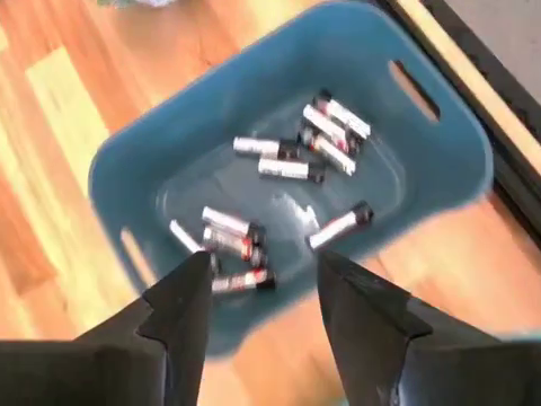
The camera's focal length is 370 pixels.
The TCP must translate sideways to align with the blue plastic bin located at [449, 147], by 5 in right.
Measured from the camera, the blue plastic bin located at [449, 147] is 8 in away.
